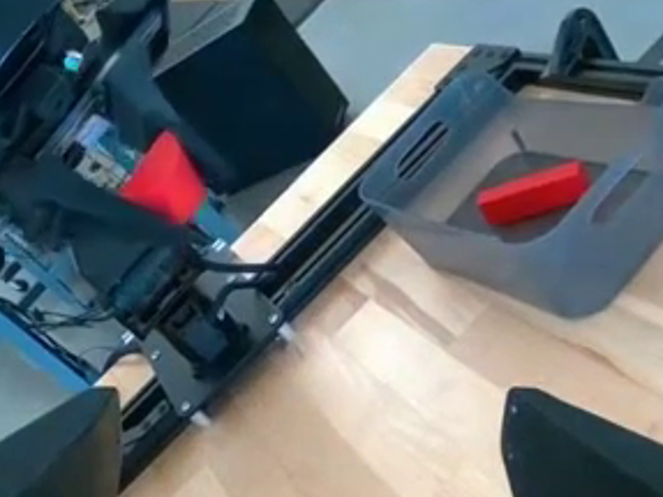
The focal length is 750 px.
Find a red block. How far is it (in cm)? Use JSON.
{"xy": [550, 190], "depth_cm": 51.4}
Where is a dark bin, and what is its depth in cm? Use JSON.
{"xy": [488, 135], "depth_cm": 59.7}
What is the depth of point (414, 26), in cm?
286.5
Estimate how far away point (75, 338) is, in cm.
238.7
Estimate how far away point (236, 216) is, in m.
2.657
